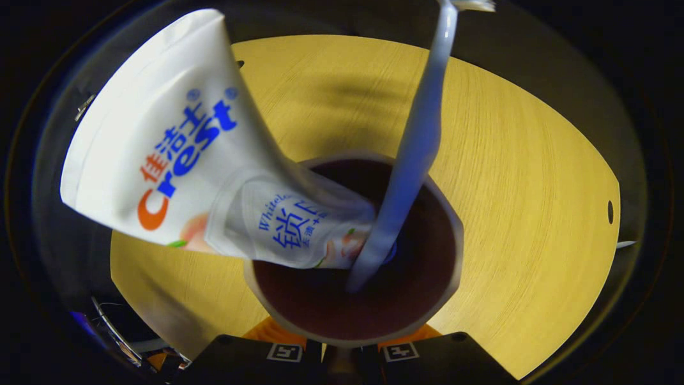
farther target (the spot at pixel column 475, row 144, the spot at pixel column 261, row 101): the spot at pixel column 261, row 101
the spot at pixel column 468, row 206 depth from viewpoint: 0.18 m
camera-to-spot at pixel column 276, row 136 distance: 0.23 m
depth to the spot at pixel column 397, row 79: 0.23 m
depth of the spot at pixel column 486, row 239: 0.17 m
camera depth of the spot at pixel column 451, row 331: 0.14 m
